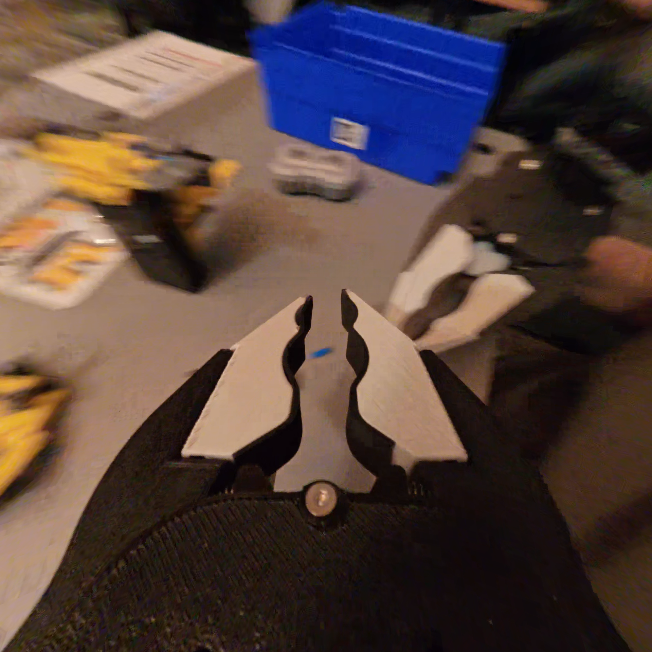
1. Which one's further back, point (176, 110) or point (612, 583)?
It would be point (176, 110).
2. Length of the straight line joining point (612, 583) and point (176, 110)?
Looks like 67.3 cm.
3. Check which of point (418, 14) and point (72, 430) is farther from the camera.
My answer is point (418, 14).
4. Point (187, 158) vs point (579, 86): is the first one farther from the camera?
Nope.
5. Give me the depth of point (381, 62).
It's about 45.1 cm away.
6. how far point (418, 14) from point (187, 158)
About 161.0 cm.
